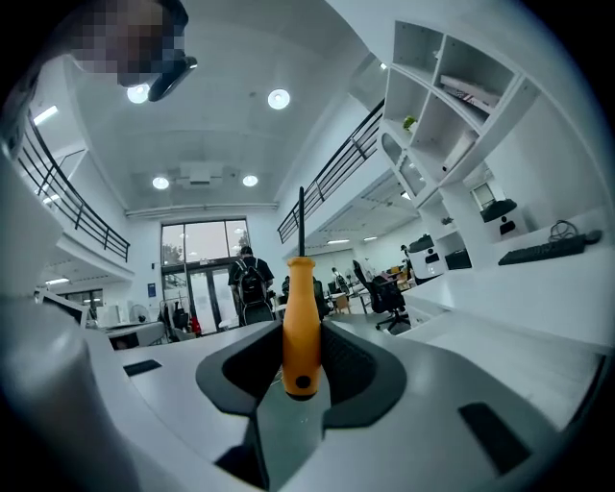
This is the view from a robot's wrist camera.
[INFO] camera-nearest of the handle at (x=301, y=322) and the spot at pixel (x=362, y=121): The handle at (x=301, y=322).
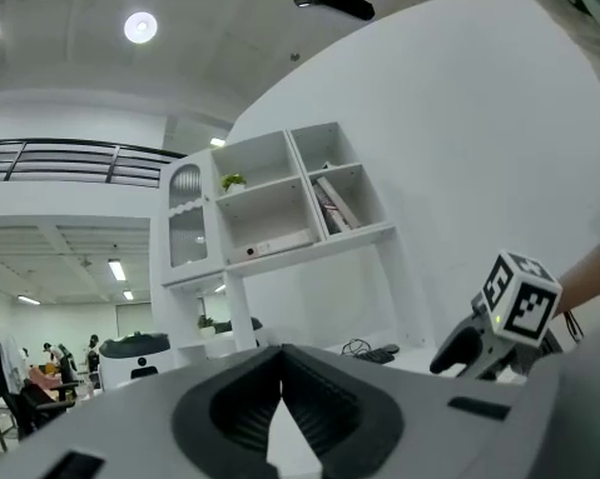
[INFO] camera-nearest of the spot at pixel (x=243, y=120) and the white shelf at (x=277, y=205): The white shelf at (x=277, y=205).
